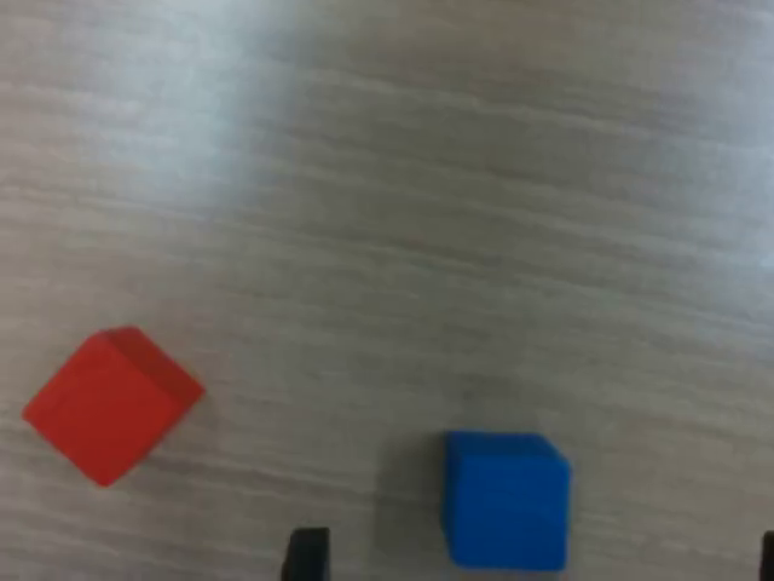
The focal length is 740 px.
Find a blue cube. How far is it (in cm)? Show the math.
Location: (506, 498)
Opposite edges: (442, 498), (568, 504)
Size in the image = sqrt((568 - 442)**2 + (504 - 498)**2) = 126 px
Actual size ~ 3.0 cm
Distance = focal length * actual size / size in the image = 740 * 3.0 / 126 = 17.6 cm
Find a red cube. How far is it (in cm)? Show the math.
Location: (113, 404)
Opposite edges: (64, 455), (160, 349)
Size in the image = sqrt((160 - 64)**2 + (455 - 349)**2) = 143 px
Actual size ~ 3.3 cm
Distance = focal length * actual size / size in the image = 740 * 3.3 / 143 = 17.1 cm
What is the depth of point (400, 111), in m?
0.189
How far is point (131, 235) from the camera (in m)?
0.189
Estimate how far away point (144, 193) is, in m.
0.189
